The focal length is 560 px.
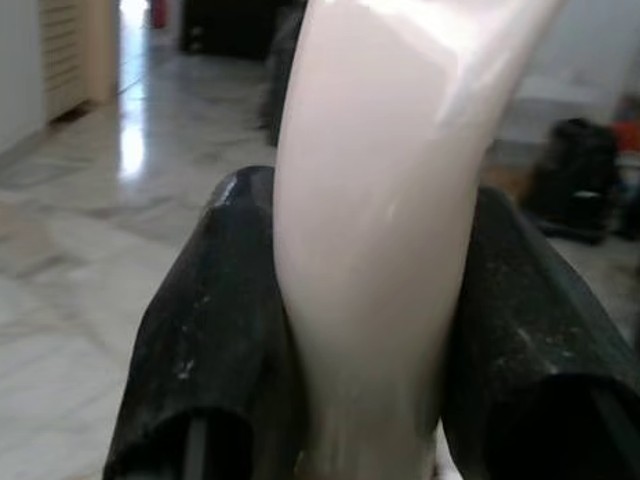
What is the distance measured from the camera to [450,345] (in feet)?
0.217

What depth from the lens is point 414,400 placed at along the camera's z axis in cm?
6.7

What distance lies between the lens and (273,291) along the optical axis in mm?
64

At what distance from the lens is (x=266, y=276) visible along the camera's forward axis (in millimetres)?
64

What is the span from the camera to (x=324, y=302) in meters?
0.061

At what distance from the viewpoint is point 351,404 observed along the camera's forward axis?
0.217ft
